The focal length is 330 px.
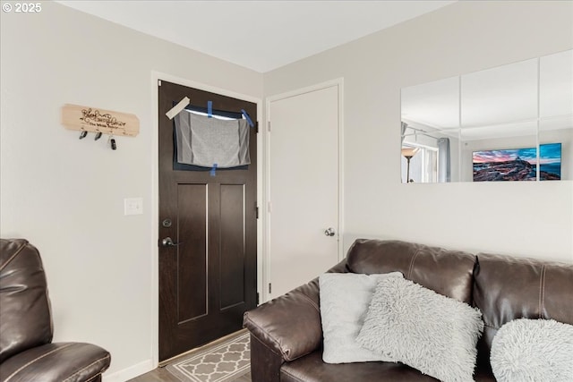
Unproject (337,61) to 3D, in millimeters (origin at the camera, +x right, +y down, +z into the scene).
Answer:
(404, -1018, 2561)

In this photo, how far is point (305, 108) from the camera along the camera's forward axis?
9.09ft

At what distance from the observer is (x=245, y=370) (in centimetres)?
232

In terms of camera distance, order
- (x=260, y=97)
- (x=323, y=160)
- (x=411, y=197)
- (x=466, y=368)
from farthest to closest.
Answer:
(x=260, y=97), (x=323, y=160), (x=411, y=197), (x=466, y=368)

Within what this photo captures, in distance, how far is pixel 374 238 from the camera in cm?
233

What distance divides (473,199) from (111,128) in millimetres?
2307

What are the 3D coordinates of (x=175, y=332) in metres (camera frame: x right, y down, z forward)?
(-0.85, 1.07, 2.48)

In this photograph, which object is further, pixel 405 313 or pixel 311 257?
pixel 311 257

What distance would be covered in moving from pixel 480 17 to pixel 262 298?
2724 millimetres

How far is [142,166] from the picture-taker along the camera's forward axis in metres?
2.31

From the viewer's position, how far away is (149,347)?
7.67 ft

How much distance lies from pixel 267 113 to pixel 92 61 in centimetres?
145

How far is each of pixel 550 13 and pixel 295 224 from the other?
2104 mm

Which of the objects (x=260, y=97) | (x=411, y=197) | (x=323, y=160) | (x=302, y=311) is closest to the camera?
(x=302, y=311)

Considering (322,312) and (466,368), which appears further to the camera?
(322,312)

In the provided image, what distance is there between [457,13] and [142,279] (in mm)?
2687

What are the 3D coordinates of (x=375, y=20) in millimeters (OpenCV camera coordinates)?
(594, -1141, 2180)

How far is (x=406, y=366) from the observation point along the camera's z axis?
1.42 meters

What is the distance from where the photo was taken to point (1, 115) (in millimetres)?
1769

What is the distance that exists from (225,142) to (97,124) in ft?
3.24

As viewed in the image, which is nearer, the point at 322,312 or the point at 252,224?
the point at 322,312

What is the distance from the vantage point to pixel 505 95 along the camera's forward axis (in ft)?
5.89

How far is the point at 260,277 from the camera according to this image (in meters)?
3.12
